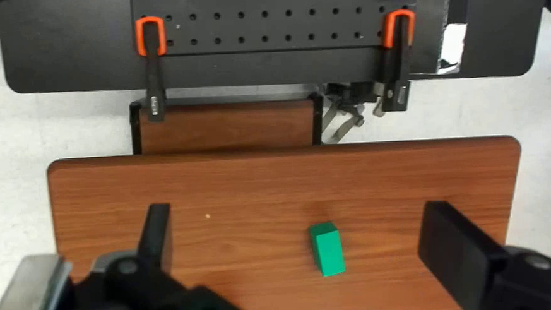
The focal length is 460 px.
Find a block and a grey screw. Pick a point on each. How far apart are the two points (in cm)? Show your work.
Block: pixel (325, 242), depth: about 59.4 cm
Grey screw: pixel (536, 261), depth: about 11.7 cm
Gap in the image plane: about 9.1 cm
Depth gap = 59.4 - 11.7 = 47.7 cm
Distance = sqrt(gap in the image plane^2 + depth gap^2) = sqrt(9.1^2 + 47.7^2) = 48.6 cm
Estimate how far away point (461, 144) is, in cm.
61.1
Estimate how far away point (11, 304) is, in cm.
9.8
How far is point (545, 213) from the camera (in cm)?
156.6
